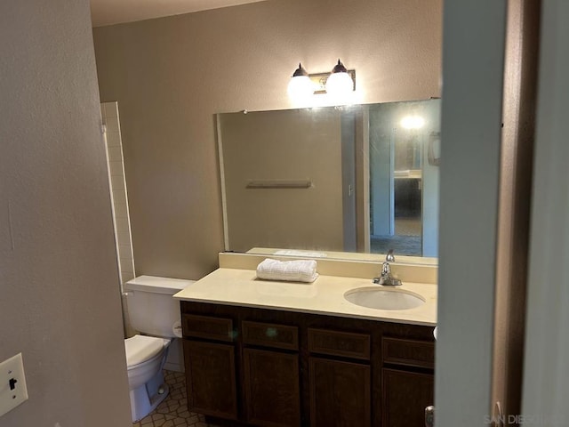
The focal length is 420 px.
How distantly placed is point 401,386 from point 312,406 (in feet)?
1.52

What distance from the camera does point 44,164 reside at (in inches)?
38.7

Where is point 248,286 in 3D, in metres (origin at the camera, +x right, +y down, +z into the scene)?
(-0.20, 0.40, 2.33)

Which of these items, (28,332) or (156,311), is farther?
(156,311)

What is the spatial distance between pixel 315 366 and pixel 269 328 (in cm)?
28

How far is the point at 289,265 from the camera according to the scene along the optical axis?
2.38m

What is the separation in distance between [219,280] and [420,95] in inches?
59.1

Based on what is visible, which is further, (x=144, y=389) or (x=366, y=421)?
(x=144, y=389)

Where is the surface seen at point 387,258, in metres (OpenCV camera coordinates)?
(0.57, 0.25, 2.31)

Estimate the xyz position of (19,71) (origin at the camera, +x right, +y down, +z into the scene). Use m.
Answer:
(-0.58, -0.31, 0.92)

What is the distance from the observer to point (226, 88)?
2496 millimetres

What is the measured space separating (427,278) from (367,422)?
785mm

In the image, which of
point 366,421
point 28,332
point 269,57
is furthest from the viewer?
point 269,57

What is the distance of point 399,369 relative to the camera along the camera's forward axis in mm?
1861

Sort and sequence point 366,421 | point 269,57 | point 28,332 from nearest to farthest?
point 28,332, point 366,421, point 269,57

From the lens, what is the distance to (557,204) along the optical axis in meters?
0.45

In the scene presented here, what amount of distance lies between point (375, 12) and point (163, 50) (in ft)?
4.26

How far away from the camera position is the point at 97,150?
1.14 meters

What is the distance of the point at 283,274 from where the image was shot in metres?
2.36

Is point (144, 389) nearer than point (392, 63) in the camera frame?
No

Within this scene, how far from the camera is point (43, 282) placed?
0.99m

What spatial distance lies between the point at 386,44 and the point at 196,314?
172 centimetres

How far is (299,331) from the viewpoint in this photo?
6.65 ft
